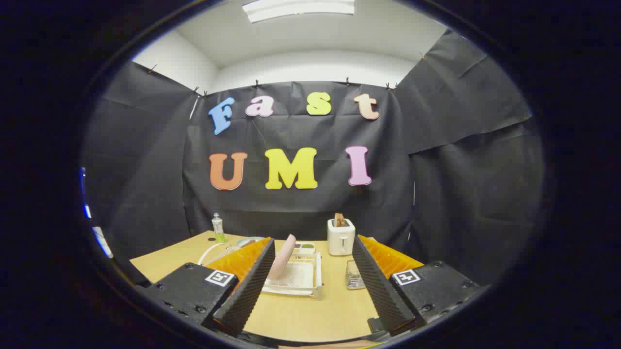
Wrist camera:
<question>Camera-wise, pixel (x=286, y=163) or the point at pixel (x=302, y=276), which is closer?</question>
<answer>The point at pixel (x=302, y=276)</answer>
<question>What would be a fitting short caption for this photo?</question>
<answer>Gripper facing a tabletop and colourful letters</answer>
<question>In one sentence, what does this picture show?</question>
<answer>A gripper reaches toward a wooden table with a toaster and other objects, in front of a black curtain decorated with colourful letters.</answer>
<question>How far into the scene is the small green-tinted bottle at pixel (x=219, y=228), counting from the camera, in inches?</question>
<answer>26.3 in</answer>
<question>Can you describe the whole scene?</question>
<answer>A fisheye view looks past two black and orange gripper fingers toward a light wooden table holding a white toaster, a bottle and other items. Black cloth hangs around the table, and large colourful letters on it spell "Fast UMI". A bright ceiling light shines above.</answer>
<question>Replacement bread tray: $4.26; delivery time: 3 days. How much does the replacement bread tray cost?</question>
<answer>The replacement bread tray costs $4.26.</answer>
